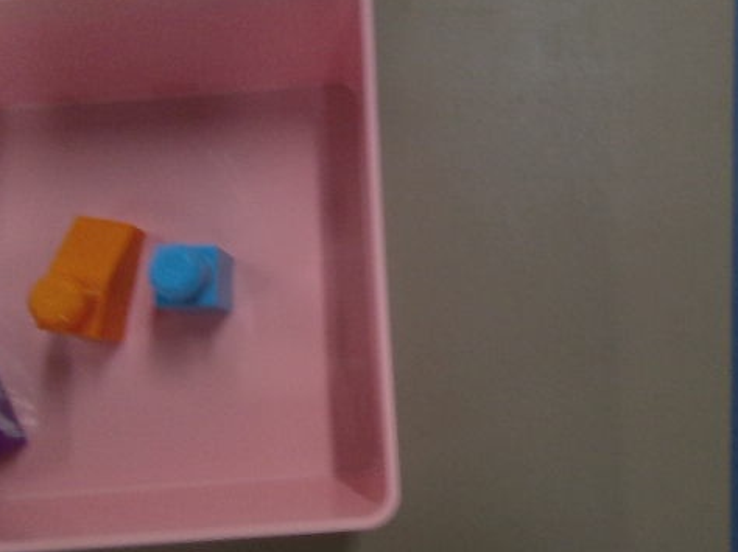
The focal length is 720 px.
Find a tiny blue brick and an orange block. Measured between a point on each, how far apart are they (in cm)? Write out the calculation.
Tiny blue brick: pixel (190, 274), depth: about 34.1 cm
Orange block: pixel (84, 294), depth: about 34.8 cm
Difference across the image: about 5.4 cm
Depth difference = 34.8 - 34.1 = 0.7 cm
Straight-line distance = sqrt(difference across the image^2 + depth difference^2) = sqrt(5.4^2 + 0.7^2) = 5.4 cm
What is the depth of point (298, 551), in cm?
39.2
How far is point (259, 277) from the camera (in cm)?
39.9
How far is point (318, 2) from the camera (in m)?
0.329
